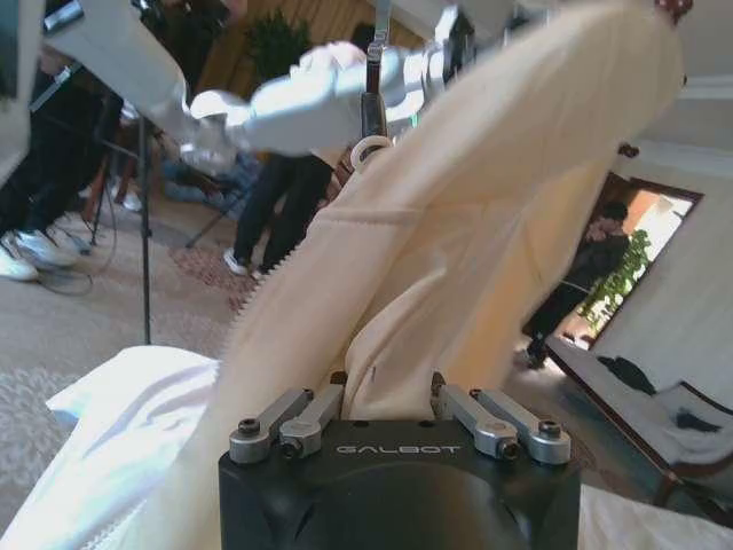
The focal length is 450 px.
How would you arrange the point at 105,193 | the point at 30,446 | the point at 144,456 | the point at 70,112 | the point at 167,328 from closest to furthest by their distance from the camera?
the point at 144,456 < the point at 30,446 < the point at 70,112 < the point at 167,328 < the point at 105,193

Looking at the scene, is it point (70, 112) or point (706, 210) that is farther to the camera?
point (706, 210)

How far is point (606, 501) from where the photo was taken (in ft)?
3.564

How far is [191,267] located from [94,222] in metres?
0.559

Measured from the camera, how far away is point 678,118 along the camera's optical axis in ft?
12.362

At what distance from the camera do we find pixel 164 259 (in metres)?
2.558

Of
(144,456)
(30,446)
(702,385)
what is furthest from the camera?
(702,385)

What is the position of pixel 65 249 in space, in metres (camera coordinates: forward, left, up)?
(2.016, 1.339, 0.128)

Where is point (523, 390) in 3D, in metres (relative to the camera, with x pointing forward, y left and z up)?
(3.456, -1.257, -0.872)

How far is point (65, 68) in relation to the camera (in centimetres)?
149.8

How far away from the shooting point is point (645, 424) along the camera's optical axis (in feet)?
9.717

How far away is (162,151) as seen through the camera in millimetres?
3363

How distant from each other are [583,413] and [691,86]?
262.3 centimetres

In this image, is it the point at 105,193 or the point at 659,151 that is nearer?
the point at 105,193

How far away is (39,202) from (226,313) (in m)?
0.955

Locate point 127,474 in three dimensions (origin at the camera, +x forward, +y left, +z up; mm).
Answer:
(569, 299, -253)

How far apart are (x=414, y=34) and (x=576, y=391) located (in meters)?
3.896

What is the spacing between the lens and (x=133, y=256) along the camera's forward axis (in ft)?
7.869

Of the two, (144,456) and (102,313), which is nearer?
(144,456)

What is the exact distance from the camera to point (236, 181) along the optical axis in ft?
13.084

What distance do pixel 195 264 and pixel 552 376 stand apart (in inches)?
128.59

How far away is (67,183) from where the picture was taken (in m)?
1.801

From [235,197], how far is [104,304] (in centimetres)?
223.7
